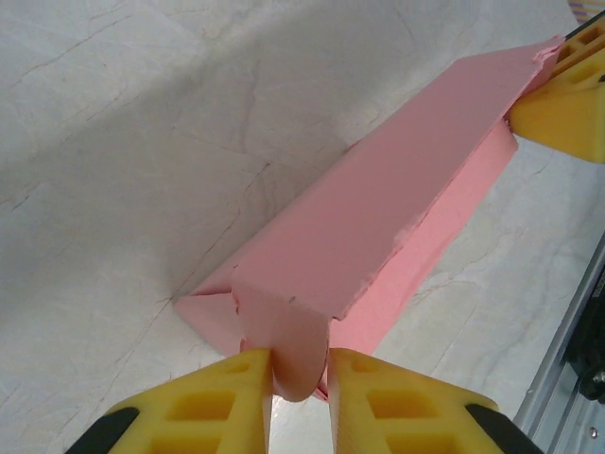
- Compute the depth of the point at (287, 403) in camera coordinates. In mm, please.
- 212 mm.
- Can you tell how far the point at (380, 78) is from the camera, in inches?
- 11.2 in.
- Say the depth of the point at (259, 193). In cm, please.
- 22.3 cm.
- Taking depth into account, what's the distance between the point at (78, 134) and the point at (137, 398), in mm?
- 159 mm.
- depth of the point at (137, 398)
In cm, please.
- 6.7 cm.
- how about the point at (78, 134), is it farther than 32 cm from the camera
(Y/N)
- N.
